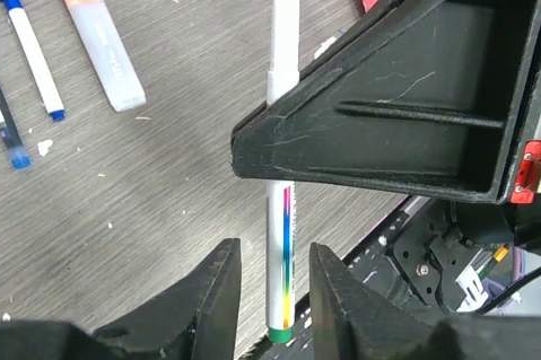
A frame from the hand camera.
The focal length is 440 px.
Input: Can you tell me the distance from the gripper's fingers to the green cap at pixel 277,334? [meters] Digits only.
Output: 0.036
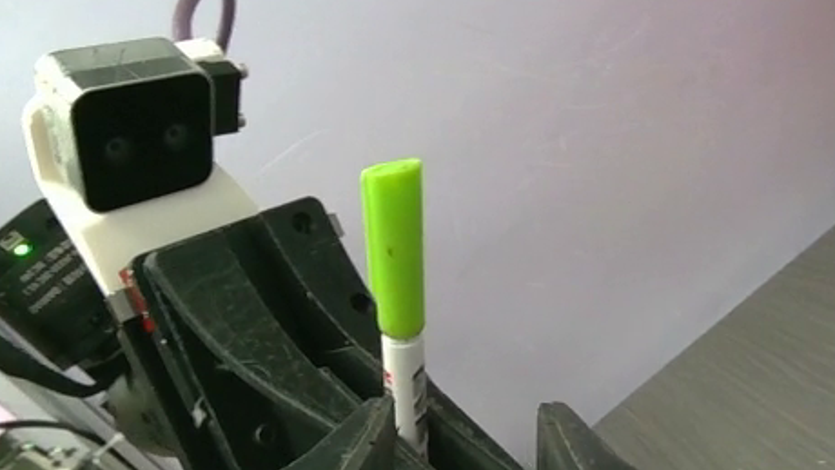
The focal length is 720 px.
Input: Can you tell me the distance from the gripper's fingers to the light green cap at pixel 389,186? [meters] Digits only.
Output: 0.050
